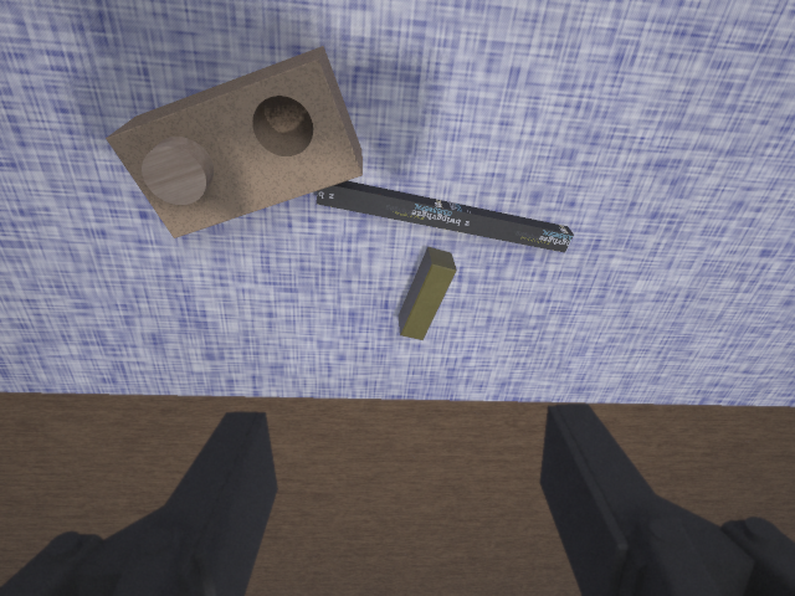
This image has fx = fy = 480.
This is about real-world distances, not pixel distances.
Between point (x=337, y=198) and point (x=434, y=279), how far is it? 7 cm
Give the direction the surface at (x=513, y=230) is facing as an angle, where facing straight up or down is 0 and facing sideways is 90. 1 deg
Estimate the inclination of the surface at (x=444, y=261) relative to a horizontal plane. 89 deg
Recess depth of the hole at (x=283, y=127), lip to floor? 3 cm
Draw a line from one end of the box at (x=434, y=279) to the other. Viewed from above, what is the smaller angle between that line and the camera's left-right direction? 71 deg
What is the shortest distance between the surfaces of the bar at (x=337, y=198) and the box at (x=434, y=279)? 2 cm
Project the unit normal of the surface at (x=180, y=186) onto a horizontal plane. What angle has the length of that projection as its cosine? 90 deg
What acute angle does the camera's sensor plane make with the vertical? 54 deg
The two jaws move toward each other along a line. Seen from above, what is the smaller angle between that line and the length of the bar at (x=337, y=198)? 16 deg
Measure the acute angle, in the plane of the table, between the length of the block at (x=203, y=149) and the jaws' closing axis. 16 deg
